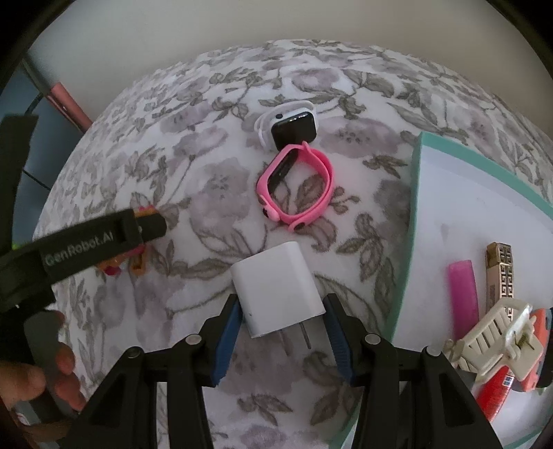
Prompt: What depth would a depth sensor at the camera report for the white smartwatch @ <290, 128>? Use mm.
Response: about 144 millimeters

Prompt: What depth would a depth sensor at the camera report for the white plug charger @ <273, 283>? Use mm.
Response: about 103 millimeters

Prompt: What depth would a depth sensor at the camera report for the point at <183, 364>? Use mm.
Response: about 59 millimeters

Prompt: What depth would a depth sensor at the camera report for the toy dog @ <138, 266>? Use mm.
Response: about 140 millimeters

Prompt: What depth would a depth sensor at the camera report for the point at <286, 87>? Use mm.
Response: about 193 millimeters

